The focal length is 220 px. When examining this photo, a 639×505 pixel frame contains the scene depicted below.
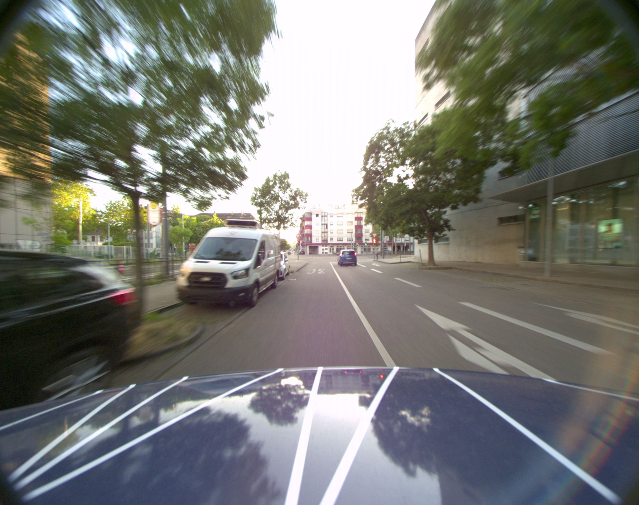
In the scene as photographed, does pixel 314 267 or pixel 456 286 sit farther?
pixel 314 267

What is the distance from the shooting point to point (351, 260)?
72.2 feet

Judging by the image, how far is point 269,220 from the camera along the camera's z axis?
55.4 feet

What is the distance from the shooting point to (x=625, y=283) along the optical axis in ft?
26.3

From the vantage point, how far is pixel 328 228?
77687 millimetres

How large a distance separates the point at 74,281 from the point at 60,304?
242 millimetres

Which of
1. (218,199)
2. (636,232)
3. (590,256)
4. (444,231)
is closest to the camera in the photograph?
(218,199)

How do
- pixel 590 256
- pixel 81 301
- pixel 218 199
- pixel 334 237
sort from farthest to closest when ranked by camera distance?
1. pixel 334 237
2. pixel 590 256
3. pixel 218 199
4. pixel 81 301

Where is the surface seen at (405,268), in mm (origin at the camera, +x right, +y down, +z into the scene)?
(7019, 1104, 18494)

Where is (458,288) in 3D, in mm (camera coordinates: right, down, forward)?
(5692, 1377, 9251)

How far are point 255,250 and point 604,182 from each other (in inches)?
555

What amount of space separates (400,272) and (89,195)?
50.2 feet

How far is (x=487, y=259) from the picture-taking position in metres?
16.5

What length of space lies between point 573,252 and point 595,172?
13.9 feet

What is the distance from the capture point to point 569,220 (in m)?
11.2

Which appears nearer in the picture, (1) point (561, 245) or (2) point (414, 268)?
(1) point (561, 245)

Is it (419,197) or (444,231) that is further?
(444,231)

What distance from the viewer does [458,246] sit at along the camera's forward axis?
19.0 metres

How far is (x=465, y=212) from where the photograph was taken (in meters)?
18.2

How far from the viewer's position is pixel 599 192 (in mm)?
10369

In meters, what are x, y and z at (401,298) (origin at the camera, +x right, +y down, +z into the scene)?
(2.73, 1.47, 7.61)

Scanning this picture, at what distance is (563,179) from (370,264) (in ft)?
51.6

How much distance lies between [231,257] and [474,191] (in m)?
12.6
